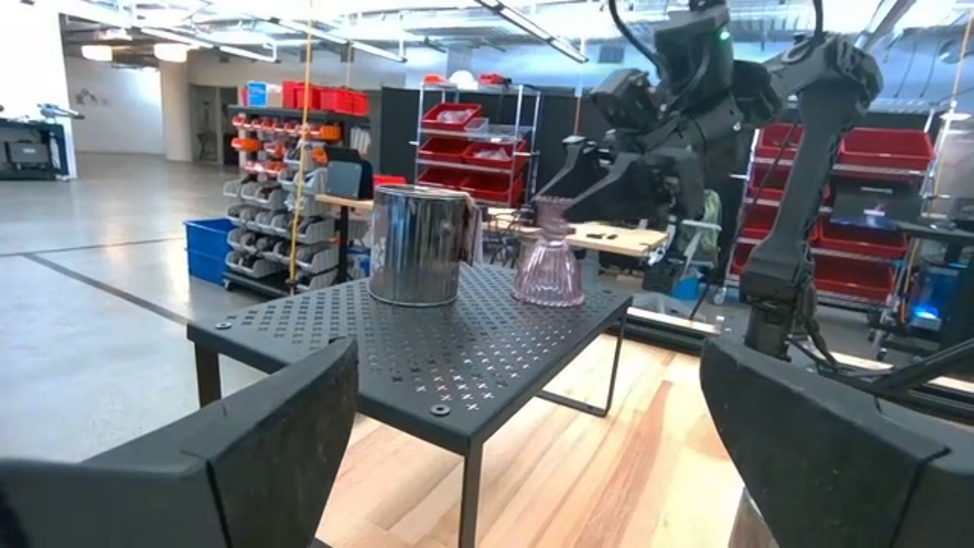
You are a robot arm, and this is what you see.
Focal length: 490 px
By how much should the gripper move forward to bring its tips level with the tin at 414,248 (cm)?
Something like 27.6 cm.
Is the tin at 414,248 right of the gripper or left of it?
My answer: left.
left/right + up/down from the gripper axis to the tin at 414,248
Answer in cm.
It's 7.1 cm to the left and 5.5 cm down in the gripper's frame.
